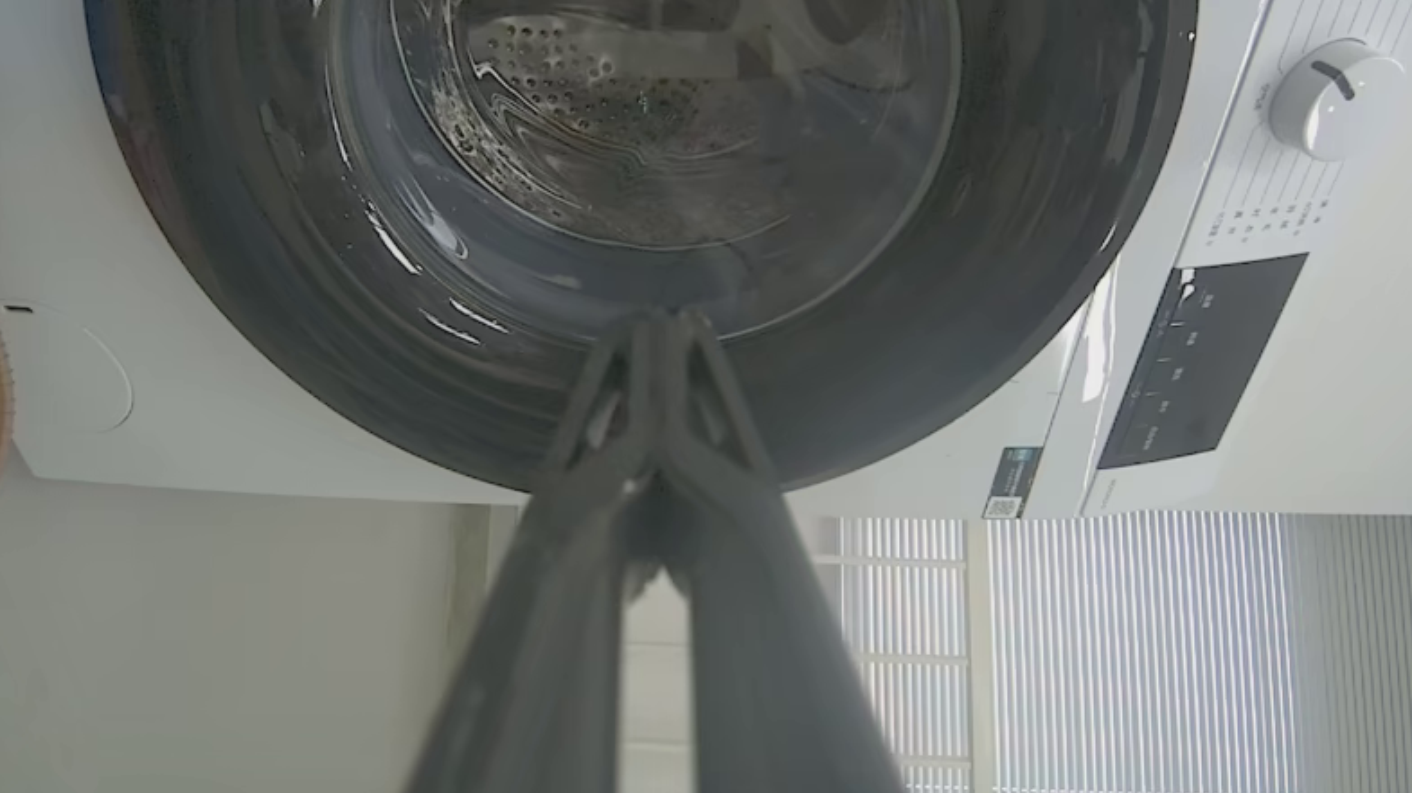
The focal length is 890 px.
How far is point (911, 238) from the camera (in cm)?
46.5
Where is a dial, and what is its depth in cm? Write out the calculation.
Pixel: (1328, 99)
Edge pixels: (1309, 153), (1364, 43)
Apparent span = sqrt((1364 - 1309)^2 + (153 - 43)^2) = 123 px
Physical span: about 5.8 cm
Distance = focal length * physical span / apparent span = 890 * 5.8 / 123 = 42.0 cm
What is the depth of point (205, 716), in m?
0.924
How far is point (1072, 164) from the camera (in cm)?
41.7
